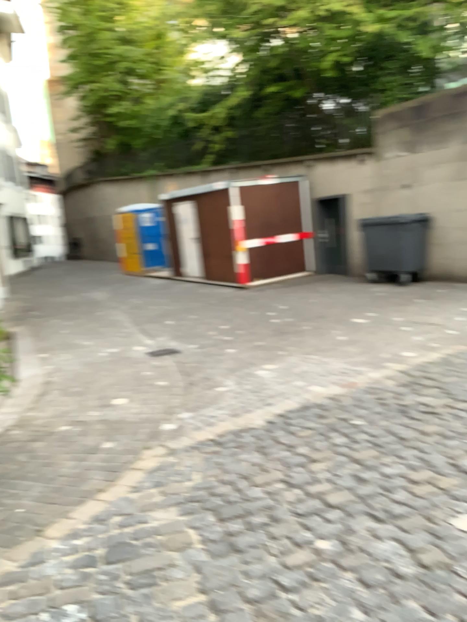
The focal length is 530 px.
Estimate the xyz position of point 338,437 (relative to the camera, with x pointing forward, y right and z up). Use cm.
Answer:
(370, 73, -90)

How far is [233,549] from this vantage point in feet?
8.26

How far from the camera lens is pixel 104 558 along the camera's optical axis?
8.23 ft

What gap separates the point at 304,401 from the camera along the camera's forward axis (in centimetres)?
454

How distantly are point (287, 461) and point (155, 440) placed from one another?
1.08 metres

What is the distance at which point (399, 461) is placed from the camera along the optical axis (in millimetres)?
3223

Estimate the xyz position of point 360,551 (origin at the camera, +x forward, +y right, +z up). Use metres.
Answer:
(2.39, 0.57, -1.10)

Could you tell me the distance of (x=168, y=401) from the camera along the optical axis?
4.79 meters

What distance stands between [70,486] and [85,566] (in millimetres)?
891

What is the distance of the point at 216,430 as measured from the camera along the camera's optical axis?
13.3ft

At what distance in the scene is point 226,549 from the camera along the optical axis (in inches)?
99.3

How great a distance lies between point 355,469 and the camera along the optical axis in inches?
126

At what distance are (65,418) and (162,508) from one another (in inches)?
73.6

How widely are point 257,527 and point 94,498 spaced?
41.0 inches

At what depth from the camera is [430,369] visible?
497 cm

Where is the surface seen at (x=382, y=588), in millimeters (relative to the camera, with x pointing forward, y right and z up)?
(2148, 603, -1141)
